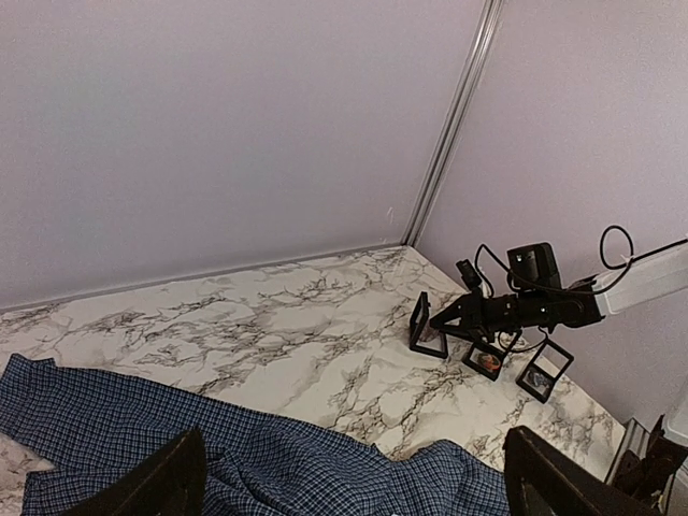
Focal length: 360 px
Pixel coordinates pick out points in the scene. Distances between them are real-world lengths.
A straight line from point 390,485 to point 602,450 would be 44.3 centimetres long.
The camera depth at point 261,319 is 57.4 centimetres.
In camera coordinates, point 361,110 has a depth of 66.4 centimetres.
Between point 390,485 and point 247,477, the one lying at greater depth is point 390,485.
